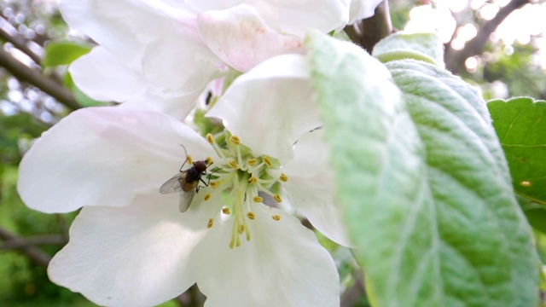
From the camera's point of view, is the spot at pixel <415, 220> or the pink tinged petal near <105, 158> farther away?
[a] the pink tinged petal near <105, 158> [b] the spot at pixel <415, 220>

[a]

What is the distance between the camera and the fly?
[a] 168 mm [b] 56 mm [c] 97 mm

[c]

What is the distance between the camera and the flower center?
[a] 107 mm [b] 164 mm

[a]

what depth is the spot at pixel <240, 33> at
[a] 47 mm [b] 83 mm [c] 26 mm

[b]

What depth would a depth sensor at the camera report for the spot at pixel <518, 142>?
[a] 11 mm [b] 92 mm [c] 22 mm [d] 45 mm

[b]

